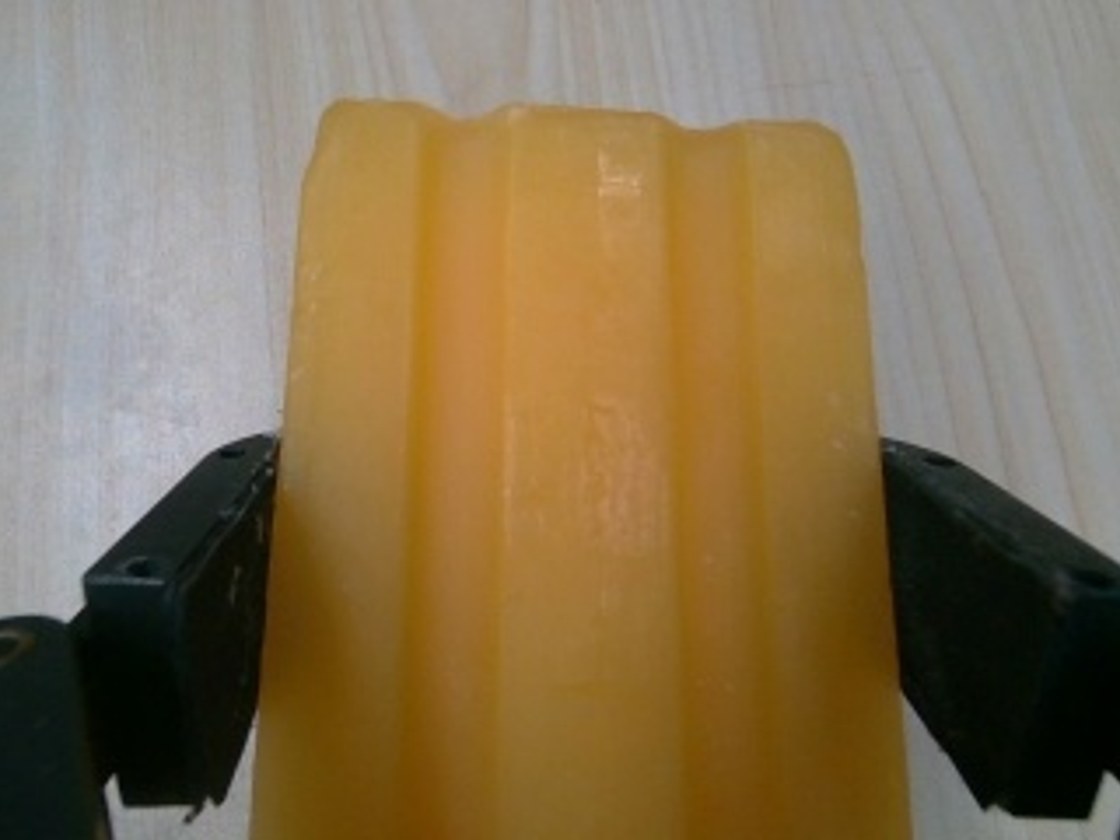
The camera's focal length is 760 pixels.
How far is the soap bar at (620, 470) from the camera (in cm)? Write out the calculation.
True span: about 6.7 cm
Edges: (281, 470), (876, 470)
Span in the image = 876 - 281 = 595 px
Depth = focal length * true span / span in the image = 760 * 6.7 / 595 = 8.6 cm
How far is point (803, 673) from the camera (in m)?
0.079
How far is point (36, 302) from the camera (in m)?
0.179
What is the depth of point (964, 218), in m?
0.191
